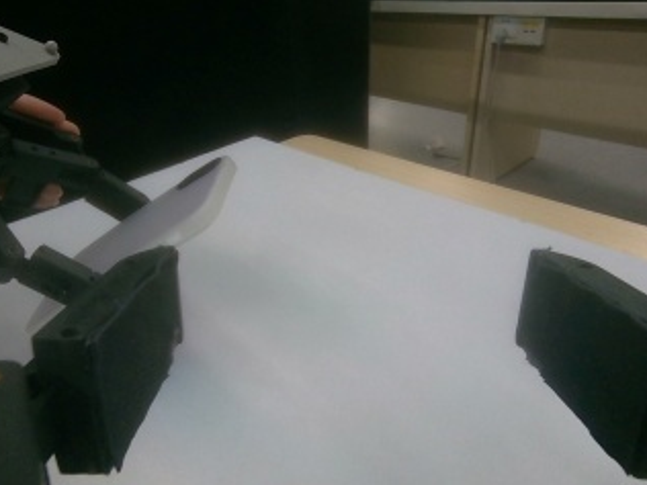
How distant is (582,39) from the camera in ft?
4.480

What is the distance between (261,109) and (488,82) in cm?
82.4

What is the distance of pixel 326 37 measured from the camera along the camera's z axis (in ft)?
4.649

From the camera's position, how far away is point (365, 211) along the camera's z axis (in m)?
0.438

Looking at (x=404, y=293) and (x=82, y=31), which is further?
(x=82, y=31)

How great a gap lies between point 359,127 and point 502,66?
551 mm

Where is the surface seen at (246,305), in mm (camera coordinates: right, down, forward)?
(-56, 46, 325)

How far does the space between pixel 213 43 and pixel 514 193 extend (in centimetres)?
115.0

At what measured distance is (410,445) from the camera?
0.224m

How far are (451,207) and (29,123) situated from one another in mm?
347

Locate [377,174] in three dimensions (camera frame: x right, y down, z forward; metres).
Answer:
(0.066, -0.083, 0.547)

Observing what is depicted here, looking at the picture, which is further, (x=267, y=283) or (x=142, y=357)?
(x=267, y=283)

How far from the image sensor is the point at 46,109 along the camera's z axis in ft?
0.856

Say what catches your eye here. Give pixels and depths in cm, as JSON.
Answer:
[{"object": "phone case", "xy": [146, 234], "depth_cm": 22.6}]

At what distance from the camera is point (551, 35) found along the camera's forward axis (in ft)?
4.631

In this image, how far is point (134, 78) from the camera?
1200mm

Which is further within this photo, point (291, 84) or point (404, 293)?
point (291, 84)

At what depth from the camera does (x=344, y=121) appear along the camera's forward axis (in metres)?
1.528
